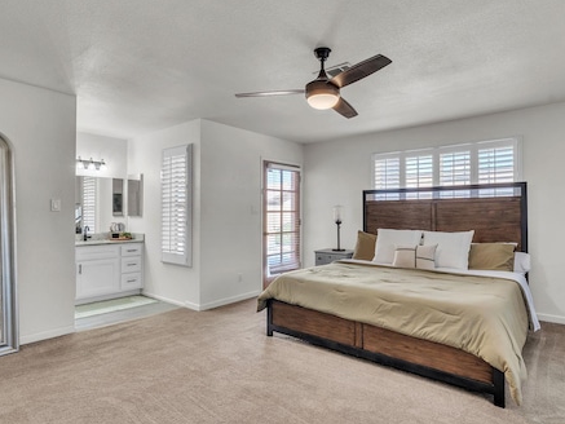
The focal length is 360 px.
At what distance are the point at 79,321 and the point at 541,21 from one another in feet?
18.1

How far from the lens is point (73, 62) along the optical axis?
3.26 metres

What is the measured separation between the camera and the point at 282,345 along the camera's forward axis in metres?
3.64

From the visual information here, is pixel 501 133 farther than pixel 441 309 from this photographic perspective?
Yes

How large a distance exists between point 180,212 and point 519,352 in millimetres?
4353

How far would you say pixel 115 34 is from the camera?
2.75 metres

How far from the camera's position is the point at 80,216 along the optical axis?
5.81 m

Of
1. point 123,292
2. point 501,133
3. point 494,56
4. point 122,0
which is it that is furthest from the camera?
point 123,292

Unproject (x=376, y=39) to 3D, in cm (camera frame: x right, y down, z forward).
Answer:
(72, -130, 272)

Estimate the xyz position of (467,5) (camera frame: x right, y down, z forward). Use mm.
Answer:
(1189, -1320, 2294)

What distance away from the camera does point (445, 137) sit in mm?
5060

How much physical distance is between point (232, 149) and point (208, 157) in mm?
459

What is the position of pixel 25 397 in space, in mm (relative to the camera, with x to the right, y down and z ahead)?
(-1853, 1344, 2677)

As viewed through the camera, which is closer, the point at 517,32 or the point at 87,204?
the point at 517,32

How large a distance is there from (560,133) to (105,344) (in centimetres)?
562

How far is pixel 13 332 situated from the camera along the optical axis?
364 cm

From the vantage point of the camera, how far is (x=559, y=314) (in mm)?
4162

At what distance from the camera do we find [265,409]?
2461mm

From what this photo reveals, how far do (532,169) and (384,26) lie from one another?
3104 mm

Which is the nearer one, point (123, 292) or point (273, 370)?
point (273, 370)

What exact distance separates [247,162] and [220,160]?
532mm

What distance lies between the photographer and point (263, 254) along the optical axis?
597cm

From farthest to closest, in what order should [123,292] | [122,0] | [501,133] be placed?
[123,292] > [501,133] > [122,0]
